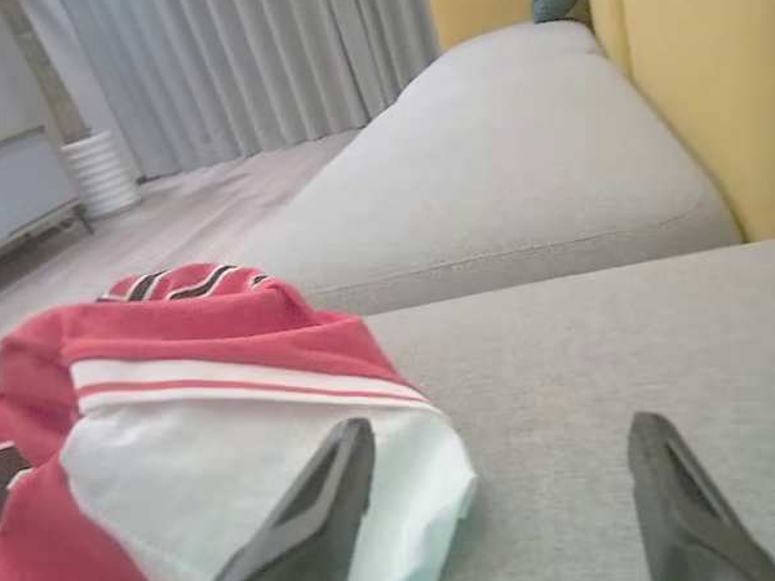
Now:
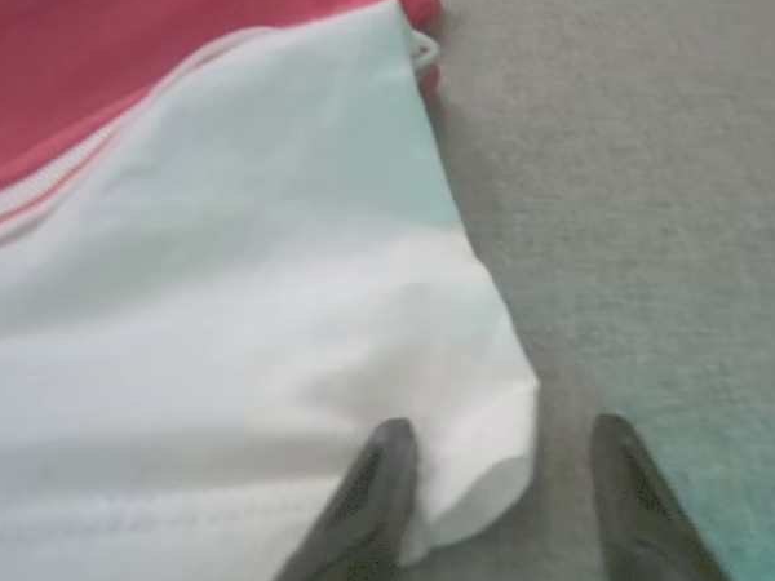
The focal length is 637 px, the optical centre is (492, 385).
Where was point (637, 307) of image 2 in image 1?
out of view
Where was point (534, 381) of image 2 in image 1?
out of view
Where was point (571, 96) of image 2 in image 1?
out of view
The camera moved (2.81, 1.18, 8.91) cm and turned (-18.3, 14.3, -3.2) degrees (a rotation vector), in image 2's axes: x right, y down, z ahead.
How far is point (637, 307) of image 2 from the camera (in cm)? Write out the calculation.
Match in image 1: out of view, so can't triangulate
Depth by eye: about 11.5 cm
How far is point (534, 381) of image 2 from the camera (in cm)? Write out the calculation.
Match in image 1: out of view, so can't triangulate
Depth by eye: about 10.3 cm
